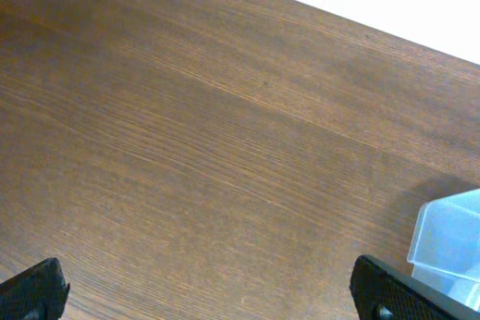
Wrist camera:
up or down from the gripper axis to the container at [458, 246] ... down
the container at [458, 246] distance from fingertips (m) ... 0.333
